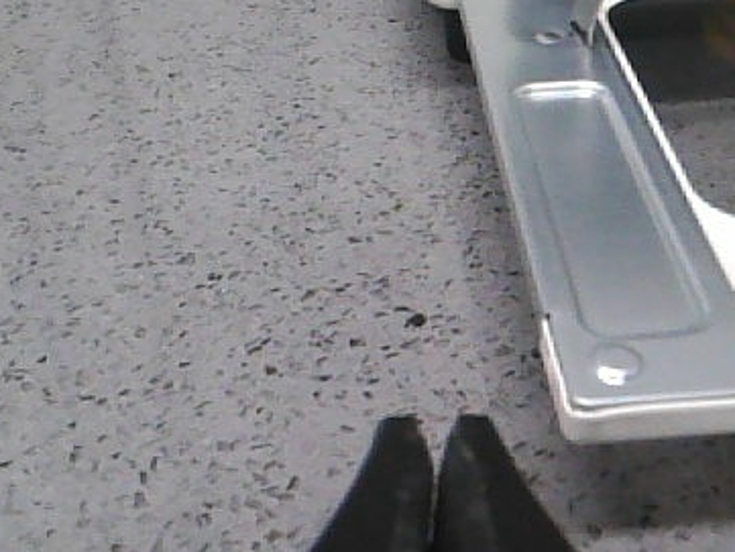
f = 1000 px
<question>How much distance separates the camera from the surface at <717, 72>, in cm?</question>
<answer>27.2 centimetres</answer>
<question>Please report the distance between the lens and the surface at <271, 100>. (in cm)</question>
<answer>28.2 centimetres</answer>
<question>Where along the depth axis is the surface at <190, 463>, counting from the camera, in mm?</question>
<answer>181 millimetres</answer>
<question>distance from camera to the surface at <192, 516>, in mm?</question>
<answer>173 millimetres</answer>
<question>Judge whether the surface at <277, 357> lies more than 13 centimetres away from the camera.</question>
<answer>Yes</answer>
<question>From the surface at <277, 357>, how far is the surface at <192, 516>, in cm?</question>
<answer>3.8 centimetres</answer>
